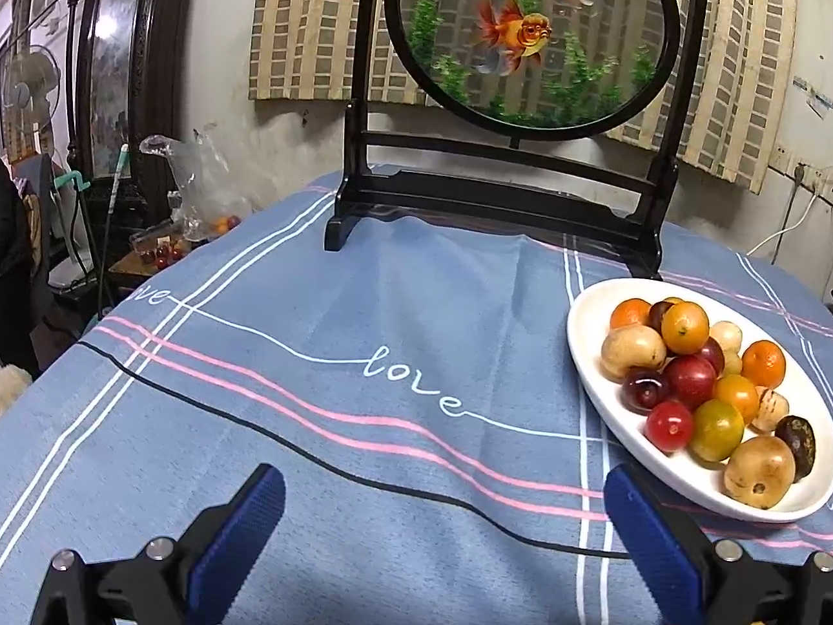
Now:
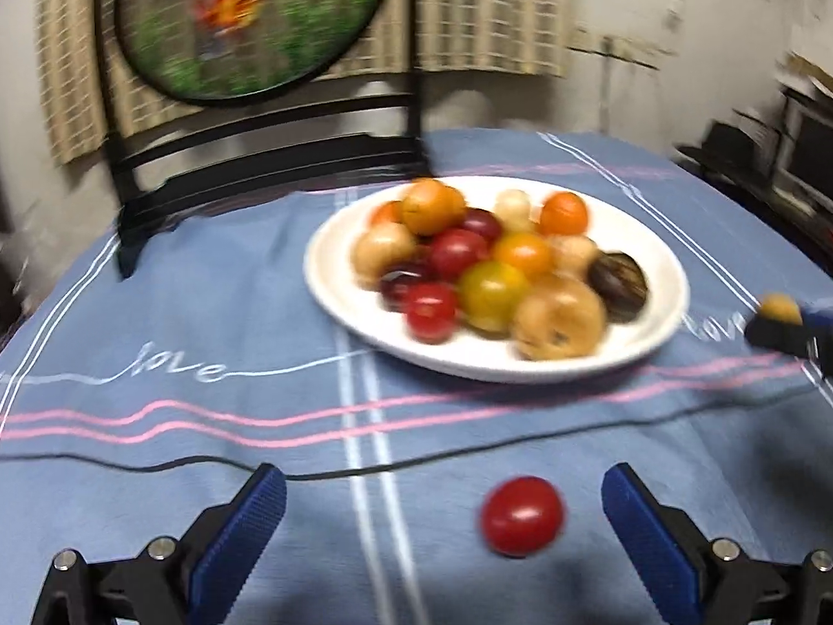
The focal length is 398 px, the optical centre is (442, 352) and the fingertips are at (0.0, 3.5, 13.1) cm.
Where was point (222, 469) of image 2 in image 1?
[467, 517]
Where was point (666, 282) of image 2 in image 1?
[826, 454]
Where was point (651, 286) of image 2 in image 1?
[816, 456]
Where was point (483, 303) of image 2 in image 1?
[715, 437]
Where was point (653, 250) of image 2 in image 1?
[822, 420]
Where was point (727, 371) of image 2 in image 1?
out of view
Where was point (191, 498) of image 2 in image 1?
[421, 533]
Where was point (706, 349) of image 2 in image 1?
[831, 519]
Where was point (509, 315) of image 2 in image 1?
[729, 455]
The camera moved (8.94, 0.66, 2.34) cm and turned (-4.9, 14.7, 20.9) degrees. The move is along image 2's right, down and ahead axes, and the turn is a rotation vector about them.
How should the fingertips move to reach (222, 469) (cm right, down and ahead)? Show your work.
In image 1: (467, 517)
Lens distortion: too large to triangulate
Depth by eye ≈ 15.0 cm
Right of the camera ≈ -9.7 cm
Down from the camera ≈ 5.2 cm
Offset = (right, down, depth) - fingertips = (-9.7, 5.2, 15.0) - (0.0, 3.5, 13.1) = (-9.7, 1.7, 1.9) cm
Would closing now pinch that exact spot? no
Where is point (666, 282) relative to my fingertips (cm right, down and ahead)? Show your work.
In image 1: (826, 454)
Lens distortion: too large to triangulate
Depth by eye ≈ 23.6 cm
Right of the camera ≈ 15.1 cm
Down from the camera ≈ -4.8 cm
Offset = (right, down, depth) - fingertips = (15.1, -4.8, 23.6) - (0.0, 3.5, 13.1) = (15.1, -8.3, 10.5) cm
Would closing now pinch that exact spot? no
